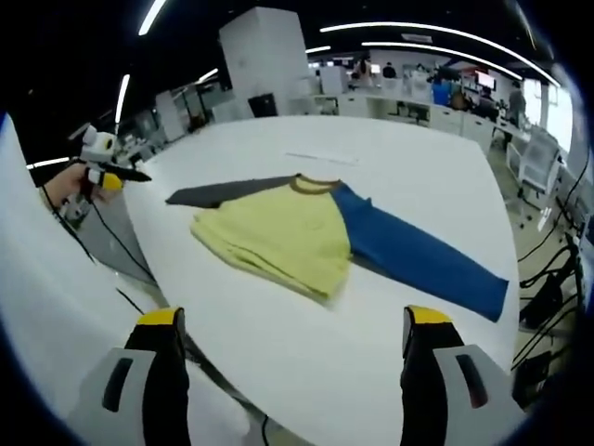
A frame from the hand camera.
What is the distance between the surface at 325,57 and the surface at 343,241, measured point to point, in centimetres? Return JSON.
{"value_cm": 580.5}
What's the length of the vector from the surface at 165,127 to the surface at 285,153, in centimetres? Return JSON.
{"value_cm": 605.5}
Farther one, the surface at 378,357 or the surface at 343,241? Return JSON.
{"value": "surface at 343,241"}
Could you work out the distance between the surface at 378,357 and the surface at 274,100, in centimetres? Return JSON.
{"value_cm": 322.9}
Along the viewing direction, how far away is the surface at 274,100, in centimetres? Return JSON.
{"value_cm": 262.6}
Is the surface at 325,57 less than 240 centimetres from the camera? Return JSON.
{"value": false}
